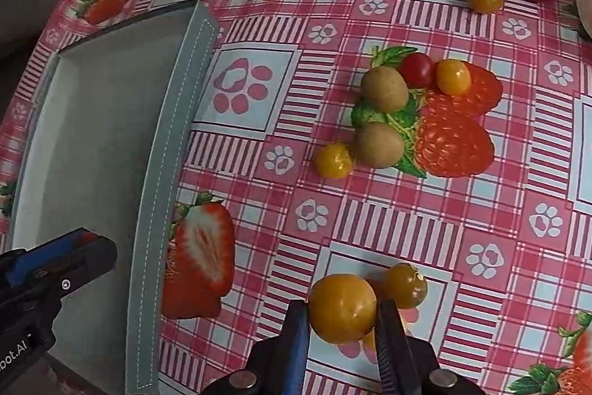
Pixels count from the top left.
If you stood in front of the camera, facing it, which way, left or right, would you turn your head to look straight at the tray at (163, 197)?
right
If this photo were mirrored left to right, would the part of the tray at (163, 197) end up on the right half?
yes
